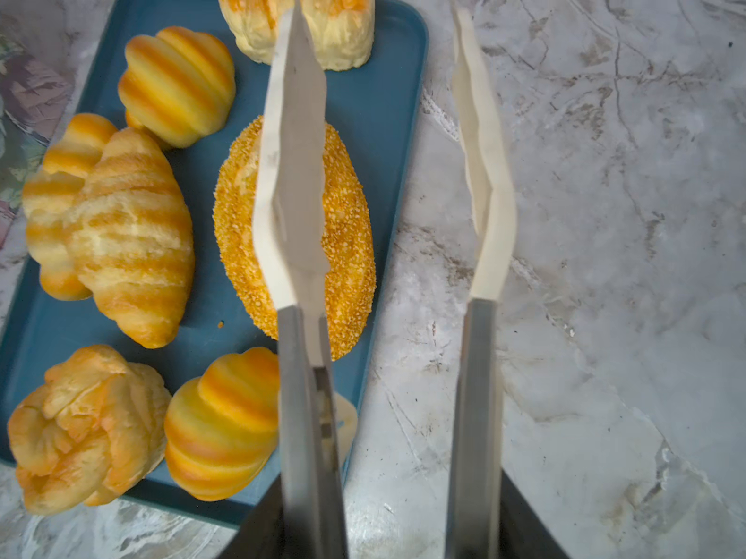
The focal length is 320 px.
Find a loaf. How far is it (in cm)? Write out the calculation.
Location: (129, 240)
Endpoints: (100, 160), (171, 340)
Size in the image = √((171 − 100)² + (340 − 160)²) = 193 px
Physical size ≈ 12.0 cm
Depth = focal length × physical size ÷ size in the image = 320 × 12.0 ÷ 193 = 19.9 cm
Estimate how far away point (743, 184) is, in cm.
23.6
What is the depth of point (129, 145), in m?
0.214
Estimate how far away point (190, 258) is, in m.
0.223
